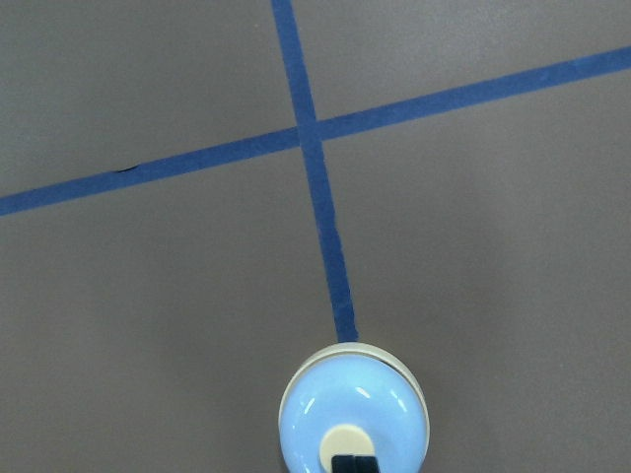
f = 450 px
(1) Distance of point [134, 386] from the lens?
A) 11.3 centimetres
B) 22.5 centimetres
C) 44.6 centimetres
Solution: B)
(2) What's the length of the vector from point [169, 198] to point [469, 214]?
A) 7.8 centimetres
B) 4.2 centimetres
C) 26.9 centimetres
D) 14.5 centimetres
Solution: D)
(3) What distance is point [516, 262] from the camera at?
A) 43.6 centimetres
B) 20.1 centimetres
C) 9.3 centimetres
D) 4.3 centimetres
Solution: B)
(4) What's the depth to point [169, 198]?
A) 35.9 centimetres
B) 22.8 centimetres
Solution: B)
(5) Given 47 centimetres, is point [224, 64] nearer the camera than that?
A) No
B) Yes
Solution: B)
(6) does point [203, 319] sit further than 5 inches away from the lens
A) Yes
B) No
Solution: A)
